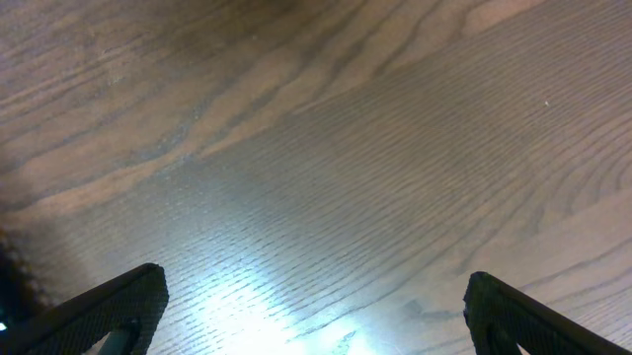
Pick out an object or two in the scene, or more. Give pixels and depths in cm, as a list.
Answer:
- wooden table [346, 148]: 24.4 cm

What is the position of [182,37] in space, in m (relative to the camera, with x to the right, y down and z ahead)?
(-0.090, -0.095, 0.218)

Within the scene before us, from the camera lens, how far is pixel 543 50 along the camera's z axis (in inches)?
10.05

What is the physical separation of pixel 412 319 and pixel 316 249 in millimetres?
105

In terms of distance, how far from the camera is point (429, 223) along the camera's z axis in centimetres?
26.1

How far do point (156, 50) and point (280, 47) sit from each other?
0.09 m

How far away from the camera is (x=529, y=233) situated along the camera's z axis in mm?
275

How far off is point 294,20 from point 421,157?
0.459 ft

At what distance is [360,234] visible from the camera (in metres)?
0.25

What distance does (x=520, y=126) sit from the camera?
26.1 cm

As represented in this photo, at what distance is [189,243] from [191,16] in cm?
16.1

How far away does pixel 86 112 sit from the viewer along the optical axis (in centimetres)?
21.6

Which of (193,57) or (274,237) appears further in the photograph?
(274,237)

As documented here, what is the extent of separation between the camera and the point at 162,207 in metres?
0.23

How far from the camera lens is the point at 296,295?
254 millimetres

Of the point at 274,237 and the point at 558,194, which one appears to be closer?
the point at 274,237

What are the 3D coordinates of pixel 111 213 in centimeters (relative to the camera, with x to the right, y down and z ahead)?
(-14.4, 2.7, 22.7)

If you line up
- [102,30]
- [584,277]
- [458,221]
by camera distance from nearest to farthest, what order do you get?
[102,30] → [458,221] → [584,277]
